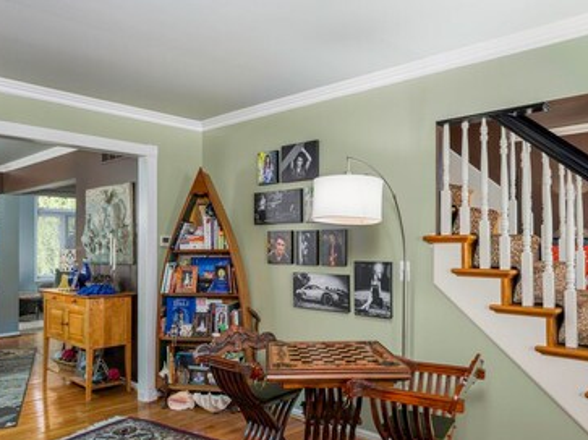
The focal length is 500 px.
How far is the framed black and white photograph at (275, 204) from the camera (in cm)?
394.7
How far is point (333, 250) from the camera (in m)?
3.588
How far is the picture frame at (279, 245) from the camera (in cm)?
394.8
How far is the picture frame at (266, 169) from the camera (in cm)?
401.2
